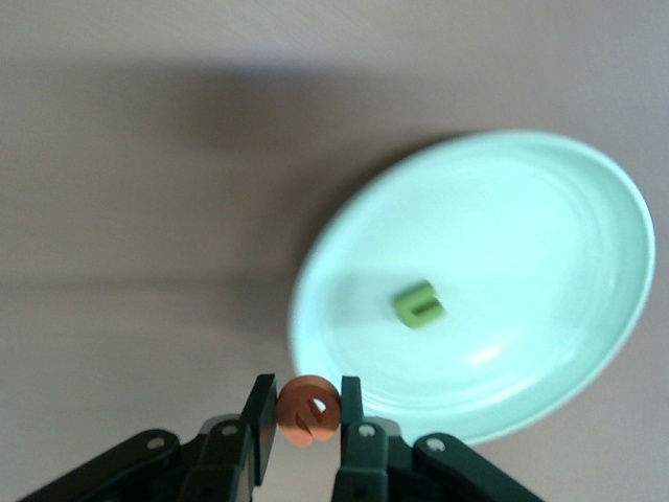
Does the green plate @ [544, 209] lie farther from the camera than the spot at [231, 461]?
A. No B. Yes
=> B. Yes
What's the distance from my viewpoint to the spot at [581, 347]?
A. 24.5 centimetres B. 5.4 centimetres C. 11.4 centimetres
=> A. 24.5 centimetres
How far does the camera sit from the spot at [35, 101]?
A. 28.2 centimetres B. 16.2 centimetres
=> B. 16.2 centimetres
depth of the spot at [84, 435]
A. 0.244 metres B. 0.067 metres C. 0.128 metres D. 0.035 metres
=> A. 0.244 metres
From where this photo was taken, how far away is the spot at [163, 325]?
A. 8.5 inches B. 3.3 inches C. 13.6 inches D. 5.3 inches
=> A. 8.5 inches
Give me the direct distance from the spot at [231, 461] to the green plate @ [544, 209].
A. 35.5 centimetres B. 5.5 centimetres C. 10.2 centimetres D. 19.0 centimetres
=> D. 19.0 centimetres
